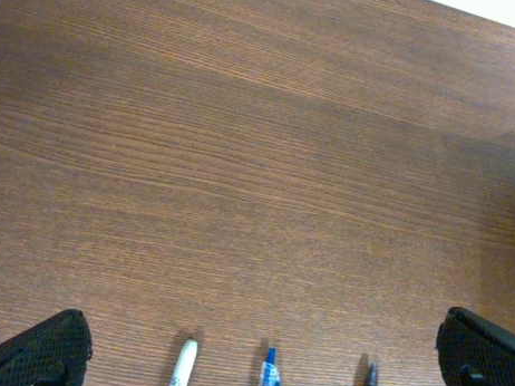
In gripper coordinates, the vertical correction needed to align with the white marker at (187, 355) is 13 centimetres down.
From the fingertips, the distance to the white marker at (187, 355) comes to 18 centimetres.
